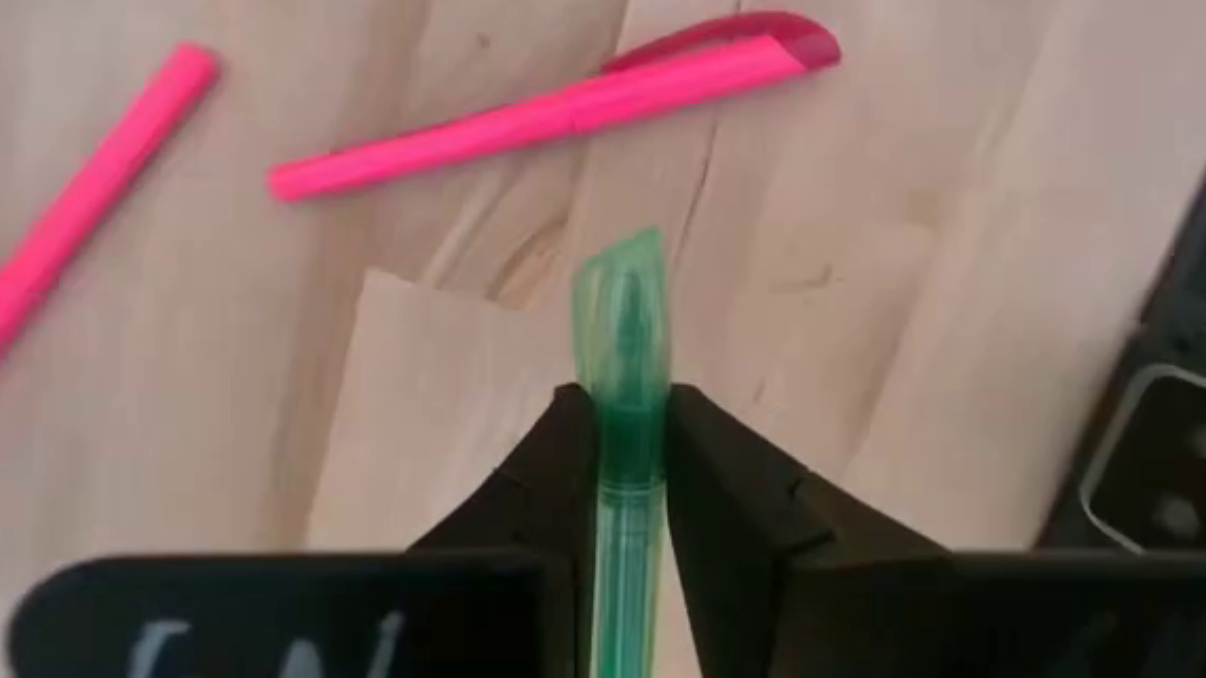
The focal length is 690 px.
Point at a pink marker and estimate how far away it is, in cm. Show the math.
Location: (662, 77)
Edge pixels: (271, 181), (823, 29)
Size in pixels = sqrt((823 - 271)**2 + (181 - 29)**2) = 573 px
Physical size ~ 13.2 cm
Distance from the camera = focal length * physical size / size in pixels = 690 * 13.2 / 573 = 15.9 cm
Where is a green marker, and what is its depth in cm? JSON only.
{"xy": [611, 358], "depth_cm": 10.5}
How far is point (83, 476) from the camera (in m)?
0.185
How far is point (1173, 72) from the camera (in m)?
0.161
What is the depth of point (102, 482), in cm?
18.5
